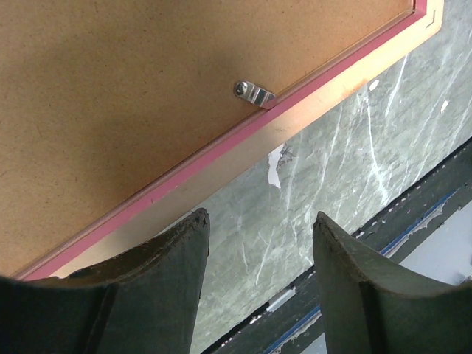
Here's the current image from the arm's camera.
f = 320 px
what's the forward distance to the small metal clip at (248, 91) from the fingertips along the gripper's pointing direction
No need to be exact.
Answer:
Estimated 0.04 m.
